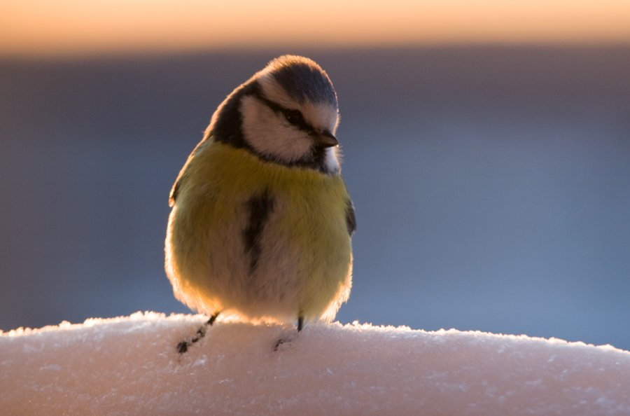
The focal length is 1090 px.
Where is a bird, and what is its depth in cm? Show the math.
Pixel: (265, 206)
Edges: (244, 319), (290, 57)
Size in pixels = sqrt((290 - 244)**2 + (319 - 57)**2) = 266 px
True size ~ 7.8 cm
Depth = focal length * true size / size in pixels = 1090 * 7.8 / 266 = 32.0 cm
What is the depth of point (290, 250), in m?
0.310
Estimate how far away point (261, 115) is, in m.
0.329
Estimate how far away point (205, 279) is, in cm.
31.4
